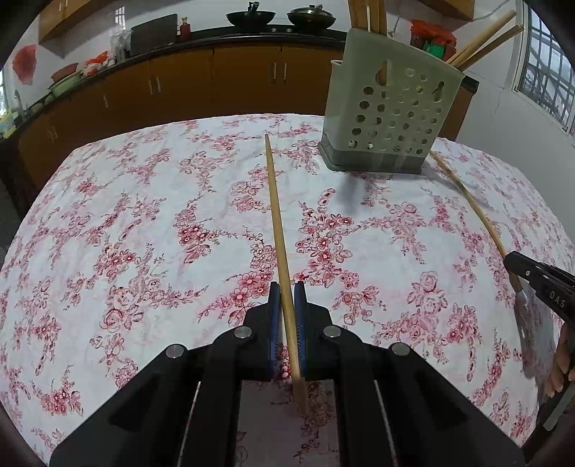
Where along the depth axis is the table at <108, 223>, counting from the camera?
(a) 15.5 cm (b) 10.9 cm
a

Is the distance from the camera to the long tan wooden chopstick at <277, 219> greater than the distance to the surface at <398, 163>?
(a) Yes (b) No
b

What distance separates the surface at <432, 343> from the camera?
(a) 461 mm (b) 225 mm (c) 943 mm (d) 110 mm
d

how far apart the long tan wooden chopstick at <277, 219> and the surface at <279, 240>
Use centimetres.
2.1 cm

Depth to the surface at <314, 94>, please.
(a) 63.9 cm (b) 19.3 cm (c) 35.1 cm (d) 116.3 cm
d

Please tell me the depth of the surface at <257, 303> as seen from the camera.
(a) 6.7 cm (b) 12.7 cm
b

